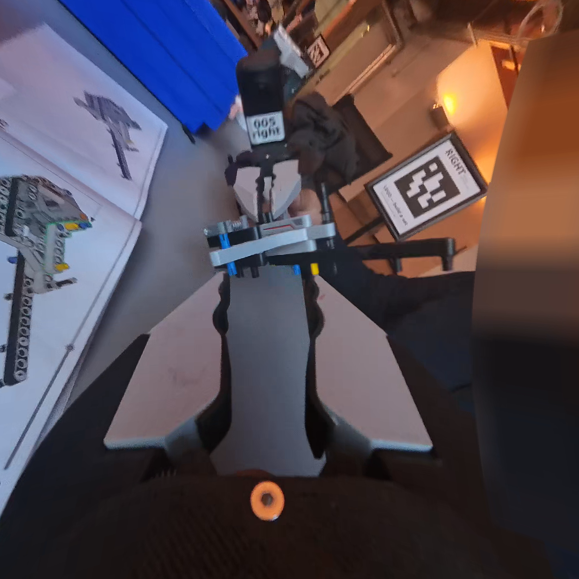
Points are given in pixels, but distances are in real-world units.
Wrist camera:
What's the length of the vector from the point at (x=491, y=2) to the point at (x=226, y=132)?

5942 millimetres

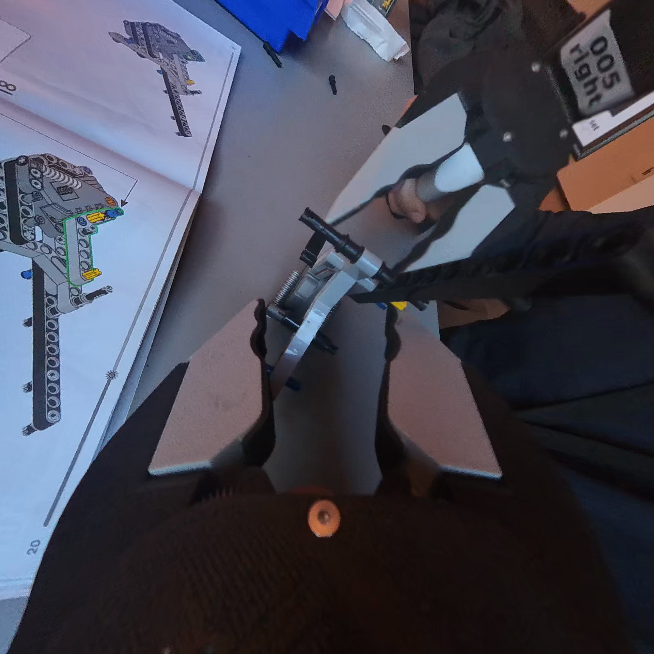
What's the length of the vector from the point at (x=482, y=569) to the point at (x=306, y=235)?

214 millimetres

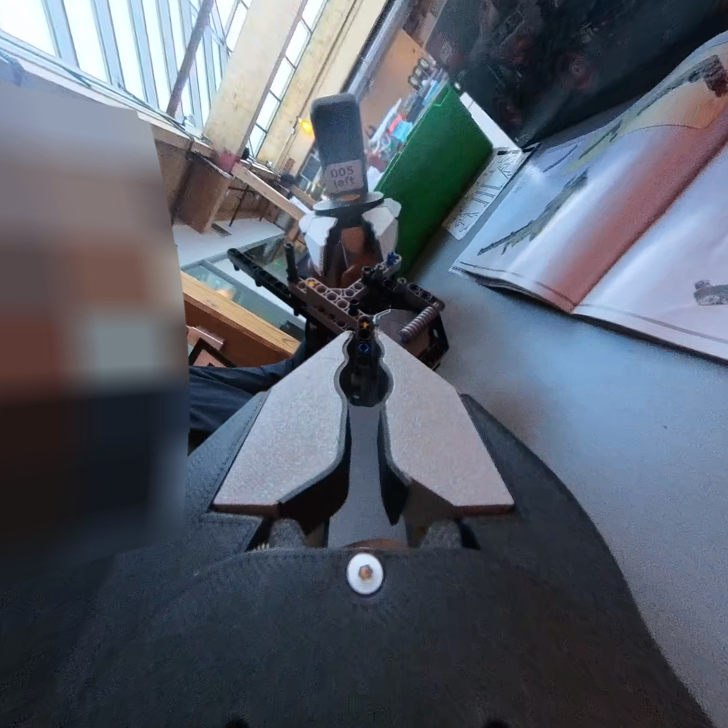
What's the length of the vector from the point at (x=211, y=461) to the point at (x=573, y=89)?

337 millimetres

